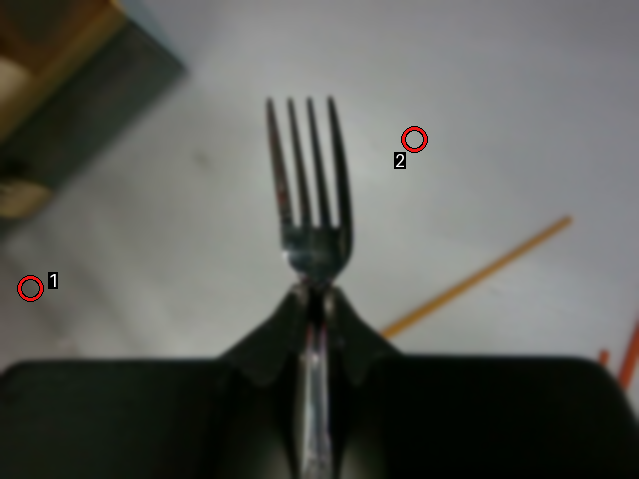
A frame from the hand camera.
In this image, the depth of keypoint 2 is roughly 284 mm.
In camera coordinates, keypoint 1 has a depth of 340 mm.
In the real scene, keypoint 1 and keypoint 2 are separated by 344 mm, point to point.
